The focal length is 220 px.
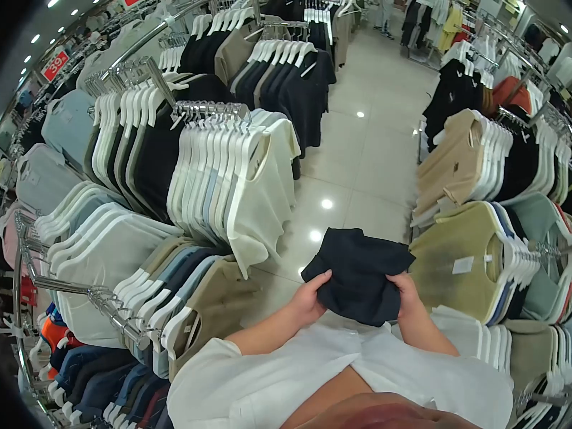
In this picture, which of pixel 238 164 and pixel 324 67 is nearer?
pixel 238 164

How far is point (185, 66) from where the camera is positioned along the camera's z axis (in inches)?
25.83

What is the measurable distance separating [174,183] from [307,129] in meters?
0.77

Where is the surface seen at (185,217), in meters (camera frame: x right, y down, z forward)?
(-0.289, 0.008, 0.587)

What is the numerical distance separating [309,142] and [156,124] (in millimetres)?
942

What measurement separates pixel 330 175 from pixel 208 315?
4.317 feet

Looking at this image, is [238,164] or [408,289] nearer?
[408,289]

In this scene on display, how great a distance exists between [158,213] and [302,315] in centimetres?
48.3

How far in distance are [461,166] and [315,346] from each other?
0.88m

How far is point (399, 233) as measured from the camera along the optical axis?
137.8 cm

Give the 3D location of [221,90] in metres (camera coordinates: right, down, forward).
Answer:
(-0.238, -0.437, 0.666)

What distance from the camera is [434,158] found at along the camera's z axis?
906mm

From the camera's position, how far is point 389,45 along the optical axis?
1953mm

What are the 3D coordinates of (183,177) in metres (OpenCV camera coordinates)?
(-0.300, -0.109, 0.588)

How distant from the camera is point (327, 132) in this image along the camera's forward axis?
177.8cm

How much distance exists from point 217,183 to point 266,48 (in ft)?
1.98

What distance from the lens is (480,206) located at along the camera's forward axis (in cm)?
54.0

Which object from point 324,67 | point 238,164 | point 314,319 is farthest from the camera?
point 324,67

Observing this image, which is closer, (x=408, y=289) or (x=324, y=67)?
(x=408, y=289)

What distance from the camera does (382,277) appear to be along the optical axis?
35.5 cm

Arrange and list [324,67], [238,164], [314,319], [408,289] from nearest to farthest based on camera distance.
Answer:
[408,289]
[314,319]
[238,164]
[324,67]

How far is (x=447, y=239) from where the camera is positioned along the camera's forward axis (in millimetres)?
714

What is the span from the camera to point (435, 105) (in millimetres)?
1011
